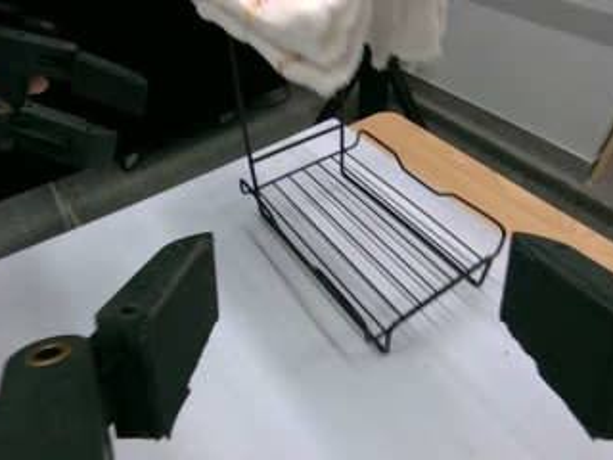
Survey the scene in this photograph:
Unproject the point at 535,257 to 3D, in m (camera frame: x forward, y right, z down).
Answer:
(0.084, 0.048, 0.006)

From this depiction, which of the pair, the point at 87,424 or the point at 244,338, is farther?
the point at 244,338

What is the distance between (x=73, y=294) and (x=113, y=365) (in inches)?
14.07

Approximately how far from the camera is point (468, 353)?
311mm

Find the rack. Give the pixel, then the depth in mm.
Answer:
[376, 238], 399 mm

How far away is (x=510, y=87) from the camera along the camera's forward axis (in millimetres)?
1391

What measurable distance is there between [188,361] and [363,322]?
0.27 metres

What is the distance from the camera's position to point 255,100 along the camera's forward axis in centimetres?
179.0

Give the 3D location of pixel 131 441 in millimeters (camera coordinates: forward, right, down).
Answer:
(282, -117, 142)

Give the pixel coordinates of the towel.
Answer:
(301, 33)

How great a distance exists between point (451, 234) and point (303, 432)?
225 mm

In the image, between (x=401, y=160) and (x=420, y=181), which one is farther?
(x=401, y=160)

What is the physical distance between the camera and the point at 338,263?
380 mm

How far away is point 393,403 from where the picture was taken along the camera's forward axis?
0.29 meters

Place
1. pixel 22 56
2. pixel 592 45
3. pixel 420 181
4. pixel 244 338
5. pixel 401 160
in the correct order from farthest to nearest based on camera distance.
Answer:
pixel 592 45 > pixel 401 160 > pixel 420 181 > pixel 244 338 > pixel 22 56

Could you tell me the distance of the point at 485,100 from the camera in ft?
4.91

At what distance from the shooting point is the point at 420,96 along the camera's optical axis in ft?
5.69

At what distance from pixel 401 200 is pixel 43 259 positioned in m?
0.36

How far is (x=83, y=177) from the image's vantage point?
1558 mm
